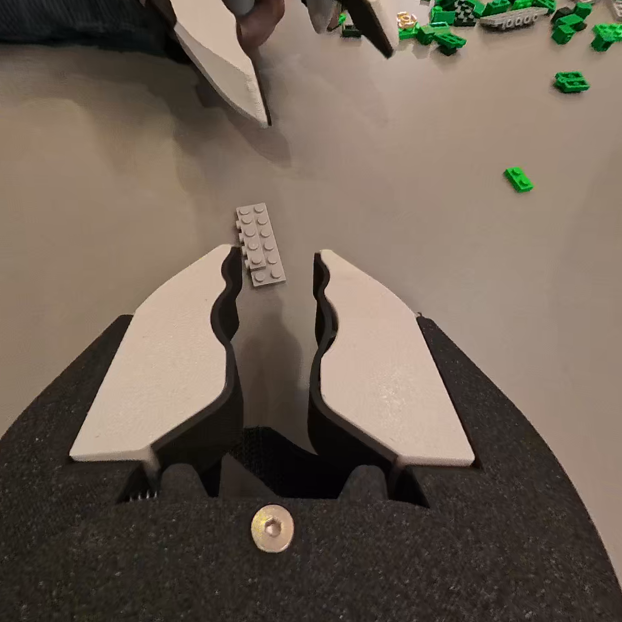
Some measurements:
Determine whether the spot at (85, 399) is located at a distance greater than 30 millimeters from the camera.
yes
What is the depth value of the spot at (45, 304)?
approx. 159 millimeters
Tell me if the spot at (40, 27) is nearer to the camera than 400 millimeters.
yes
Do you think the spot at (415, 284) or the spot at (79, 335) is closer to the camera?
the spot at (79, 335)
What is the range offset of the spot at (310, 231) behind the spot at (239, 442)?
approx. 42 millimeters
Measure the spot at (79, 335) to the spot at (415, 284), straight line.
approx. 160 millimeters
